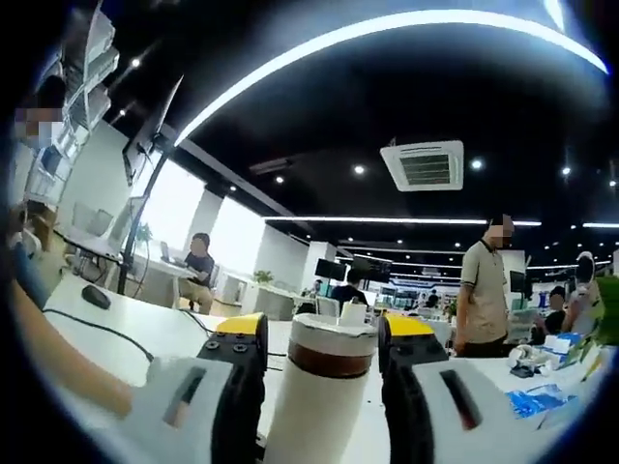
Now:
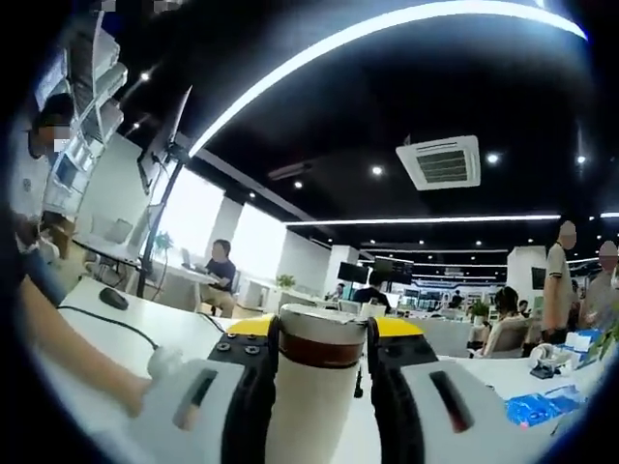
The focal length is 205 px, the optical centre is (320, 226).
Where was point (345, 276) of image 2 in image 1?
[323, 273]
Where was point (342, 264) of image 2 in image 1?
[320, 260]
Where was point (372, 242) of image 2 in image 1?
[350, 239]
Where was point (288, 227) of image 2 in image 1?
[267, 222]
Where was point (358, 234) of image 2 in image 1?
[336, 231]
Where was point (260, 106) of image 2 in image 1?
[247, 99]
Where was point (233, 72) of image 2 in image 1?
[224, 63]
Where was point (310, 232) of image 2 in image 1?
[289, 227]
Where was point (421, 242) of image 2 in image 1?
[399, 241]
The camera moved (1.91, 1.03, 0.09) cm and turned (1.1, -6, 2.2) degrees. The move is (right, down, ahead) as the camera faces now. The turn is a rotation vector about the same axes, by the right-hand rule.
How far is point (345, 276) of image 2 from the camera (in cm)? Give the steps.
Same point in image 1: (323, 273)
Lens distortion: small
With the camera's turn undone = (323, 273) rotated by (-1.1, 6, -2.2) degrees = (347, 277)
Disparity in x = 347 − 345 = 2 px, too small to triangulate
Depth by eye ≈ 366.4 cm
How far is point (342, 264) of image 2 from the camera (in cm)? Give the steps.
Same point in image 1: (320, 260)
Lens distortion: small
With the camera's turn undone = (320, 260) rotated by (-1.1, 6, -2.2) degrees = (343, 264)
Disparity in x = 343 − 342 = 1 px, too small to triangulate
Depth by eye ≈ 373.4 cm
